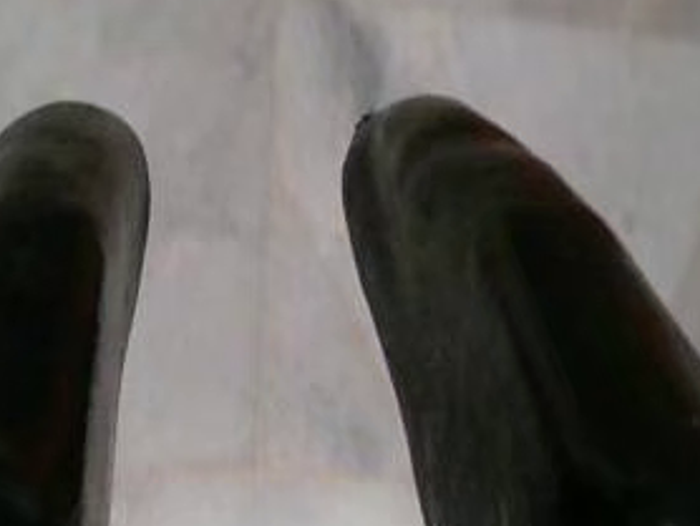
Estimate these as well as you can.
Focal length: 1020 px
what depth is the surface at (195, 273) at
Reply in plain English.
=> In camera coordinates, the surface at (195, 273) has a depth of 66.1 cm.
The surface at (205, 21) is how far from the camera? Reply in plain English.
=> The surface at (205, 21) appears at a camera distance of 65.5 cm.
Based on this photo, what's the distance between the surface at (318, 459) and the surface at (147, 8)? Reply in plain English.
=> Straight-line distance, the surface at (318, 459) to the surface at (147, 8): 31.9 cm.
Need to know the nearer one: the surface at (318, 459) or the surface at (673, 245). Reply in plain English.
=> Between the surface at (318, 459) and the surface at (673, 245), the lens is nearest to the surface at (318, 459).
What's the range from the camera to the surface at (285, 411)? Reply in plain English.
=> From the look of it, the surface at (285, 411) is 68.8 cm from the camera.
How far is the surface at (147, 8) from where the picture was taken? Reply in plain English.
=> The surface at (147, 8) is at a depth of 64.1 cm.
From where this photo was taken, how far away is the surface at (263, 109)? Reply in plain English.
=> Measured from the camera, the surface at (263, 109) is 67.3 cm away.
